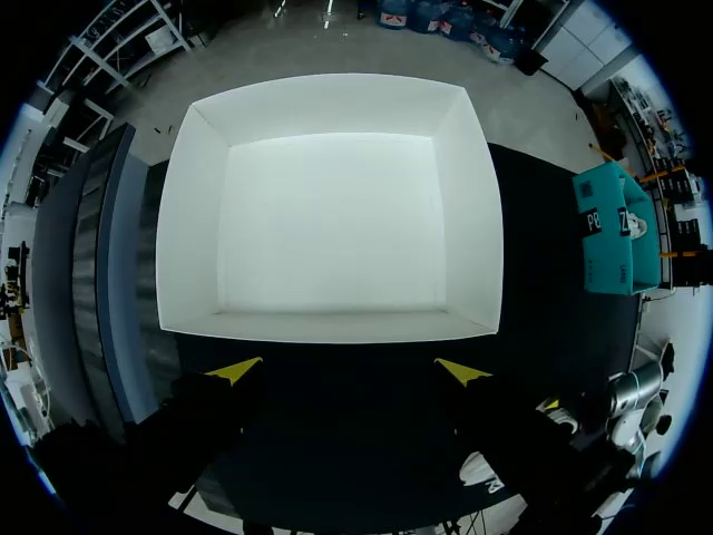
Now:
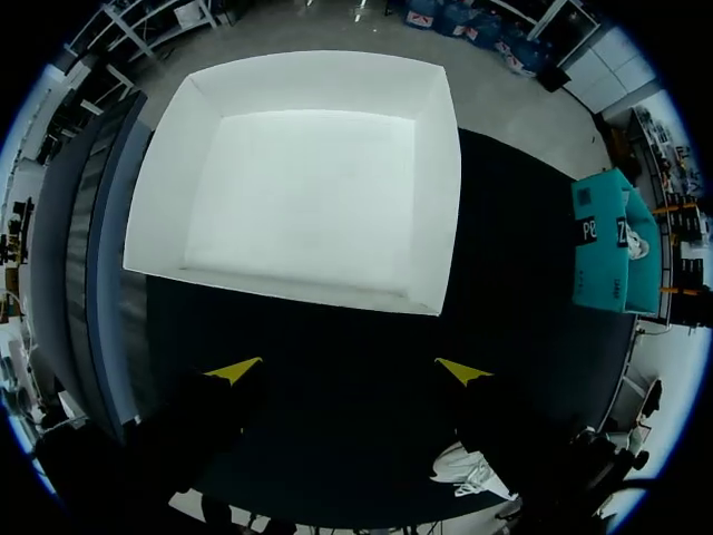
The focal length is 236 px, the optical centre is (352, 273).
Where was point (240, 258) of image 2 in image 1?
[278, 296]
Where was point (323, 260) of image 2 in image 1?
[366, 288]
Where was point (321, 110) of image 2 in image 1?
[337, 134]
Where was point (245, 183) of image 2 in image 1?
[270, 217]
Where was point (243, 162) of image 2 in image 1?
[263, 195]
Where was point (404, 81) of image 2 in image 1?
[424, 102]
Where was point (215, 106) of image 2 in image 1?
[221, 136]
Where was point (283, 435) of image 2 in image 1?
[340, 457]
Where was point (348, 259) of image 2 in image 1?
[389, 284]
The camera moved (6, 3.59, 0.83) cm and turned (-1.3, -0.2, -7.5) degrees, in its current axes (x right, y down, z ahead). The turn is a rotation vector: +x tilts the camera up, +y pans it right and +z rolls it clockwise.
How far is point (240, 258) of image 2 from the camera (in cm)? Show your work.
Match in image 1: (278, 296)
Lens distortion: too large to triangulate
Depth by eye ≈ 33.6 cm
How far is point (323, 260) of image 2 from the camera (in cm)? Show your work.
Match in image 1: (366, 288)
Lens distortion: small
Without the rotation = (366, 288) rotated by (1.3, 0.2, 7.5) degrees = (365, 284)
Shift in x = 365 − 323 = 42 px
Pixels from centre = 365 − 352 = 13 px
Depth = (focal length × move right − pixels from centre × move ahead) ÷ shift = (236 × 6 − 13 × 0.83) ÷ 42 = (1416 − 10.79) ÷ 42 = 1405.21 ÷ 42 = 33.5 cm
